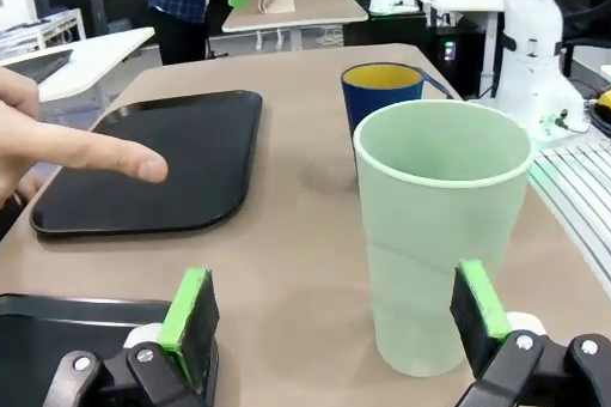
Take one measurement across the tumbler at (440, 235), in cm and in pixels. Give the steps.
Real size ≈ 7.4 cm
Edges: (366, 244), (513, 228)
Size in pixels = √((513 - 366)² + (244 - 228)²) = 148 px
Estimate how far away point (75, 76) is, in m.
0.94
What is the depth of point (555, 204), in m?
0.63
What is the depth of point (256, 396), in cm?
24.7
